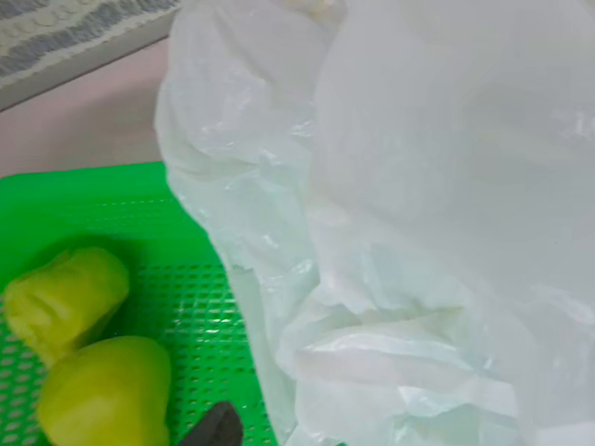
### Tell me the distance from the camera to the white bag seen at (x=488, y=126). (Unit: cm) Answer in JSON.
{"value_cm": 16.7}

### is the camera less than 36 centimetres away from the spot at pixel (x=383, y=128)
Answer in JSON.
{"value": true}

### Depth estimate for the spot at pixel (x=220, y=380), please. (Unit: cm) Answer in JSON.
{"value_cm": 39.7}

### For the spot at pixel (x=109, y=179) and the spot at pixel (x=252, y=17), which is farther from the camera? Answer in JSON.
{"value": "spot at pixel (x=109, y=179)"}

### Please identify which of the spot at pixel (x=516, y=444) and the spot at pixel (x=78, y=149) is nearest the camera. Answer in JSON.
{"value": "spot at pixel (x=516, y=444)"}

